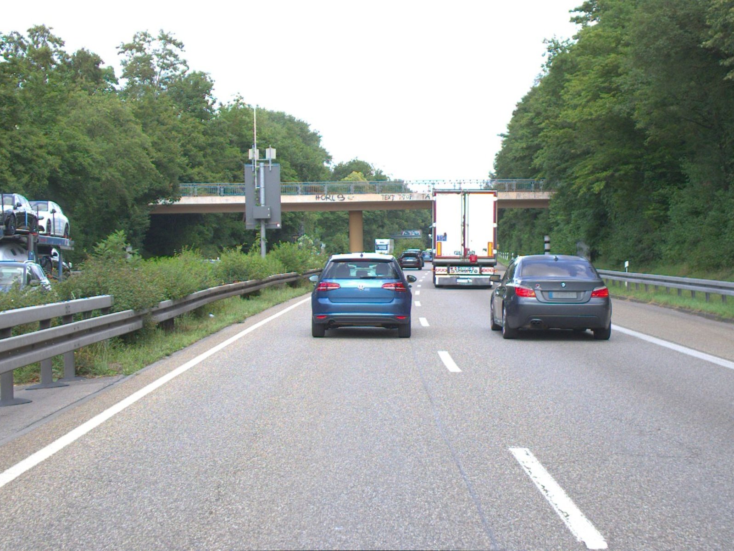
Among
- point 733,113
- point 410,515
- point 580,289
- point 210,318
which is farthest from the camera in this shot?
point 733,113

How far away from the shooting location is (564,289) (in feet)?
82.8

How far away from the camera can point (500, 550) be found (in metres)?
8.26

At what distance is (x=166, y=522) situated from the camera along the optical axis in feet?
29.8

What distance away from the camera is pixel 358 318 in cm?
2563

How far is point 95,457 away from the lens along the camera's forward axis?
11975 millimetres

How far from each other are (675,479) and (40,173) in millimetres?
66269

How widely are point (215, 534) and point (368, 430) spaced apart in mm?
5224

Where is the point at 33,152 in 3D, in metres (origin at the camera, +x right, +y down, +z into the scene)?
(-15.17, -5.56, 71.36)

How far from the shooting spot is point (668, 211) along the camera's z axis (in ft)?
218

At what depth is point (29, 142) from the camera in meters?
72.0

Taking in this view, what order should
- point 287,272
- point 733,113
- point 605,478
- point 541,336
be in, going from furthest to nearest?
point 733,113 → point 287,272 → point 541,336 → point 605,478

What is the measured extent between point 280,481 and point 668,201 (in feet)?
189

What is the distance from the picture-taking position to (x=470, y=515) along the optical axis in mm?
9451

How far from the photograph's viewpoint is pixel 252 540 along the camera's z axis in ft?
27.9

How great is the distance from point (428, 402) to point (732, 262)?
39.6m

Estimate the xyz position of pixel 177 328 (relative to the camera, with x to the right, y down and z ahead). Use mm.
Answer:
(-3295, 908, 27356)

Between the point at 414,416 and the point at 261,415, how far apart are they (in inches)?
58.3

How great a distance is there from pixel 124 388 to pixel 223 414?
3374 millimetres

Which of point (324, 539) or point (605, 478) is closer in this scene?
point (324, 539)

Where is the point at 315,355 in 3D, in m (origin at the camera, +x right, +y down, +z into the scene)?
(-0.78, 1.21, 23.85)

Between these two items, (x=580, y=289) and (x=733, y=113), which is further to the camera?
(x=733, y=113)
